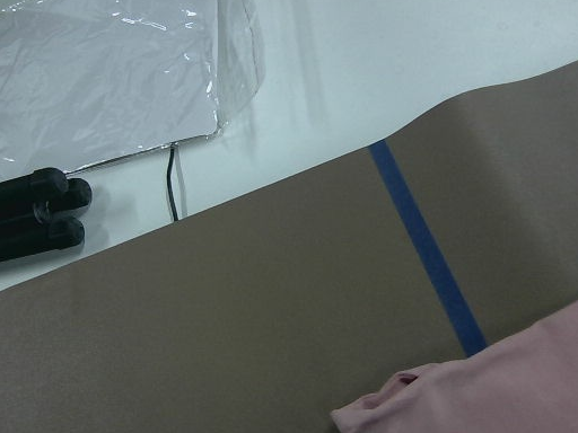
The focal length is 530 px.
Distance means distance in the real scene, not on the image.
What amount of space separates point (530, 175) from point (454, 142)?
0.04 metres

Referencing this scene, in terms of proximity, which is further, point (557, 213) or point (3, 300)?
point (3, 300)

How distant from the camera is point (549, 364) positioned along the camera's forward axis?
21.8 centimetres

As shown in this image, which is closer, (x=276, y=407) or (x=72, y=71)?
(x=276, y=407)

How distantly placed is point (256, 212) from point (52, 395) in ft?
0.47

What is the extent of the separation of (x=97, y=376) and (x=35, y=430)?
0.04 metres

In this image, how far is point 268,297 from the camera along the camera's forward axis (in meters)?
0.27

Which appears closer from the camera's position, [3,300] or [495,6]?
[3,300]

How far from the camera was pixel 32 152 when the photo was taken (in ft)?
1.73

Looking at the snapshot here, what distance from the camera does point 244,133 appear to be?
47.0cm

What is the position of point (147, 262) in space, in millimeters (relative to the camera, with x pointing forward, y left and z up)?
(300, 81, -26)

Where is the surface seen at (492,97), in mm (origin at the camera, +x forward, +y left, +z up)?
(287, -111, 65)

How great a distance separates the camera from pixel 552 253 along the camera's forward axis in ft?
0.79

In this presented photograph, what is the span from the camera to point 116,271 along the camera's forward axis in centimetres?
30.3

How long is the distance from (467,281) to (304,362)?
0.09 meters

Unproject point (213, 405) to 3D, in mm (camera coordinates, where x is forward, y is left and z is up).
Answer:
(250, 36, -90)

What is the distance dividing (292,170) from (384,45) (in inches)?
5.95

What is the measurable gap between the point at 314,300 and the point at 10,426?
0.565 ft

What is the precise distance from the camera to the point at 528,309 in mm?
232

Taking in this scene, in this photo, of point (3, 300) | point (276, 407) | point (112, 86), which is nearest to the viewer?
point (276, 407)

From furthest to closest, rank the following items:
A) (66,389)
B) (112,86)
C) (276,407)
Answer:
(112,86), (66,389), (276,407)

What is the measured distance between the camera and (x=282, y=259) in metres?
0.28

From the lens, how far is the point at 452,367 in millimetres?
222
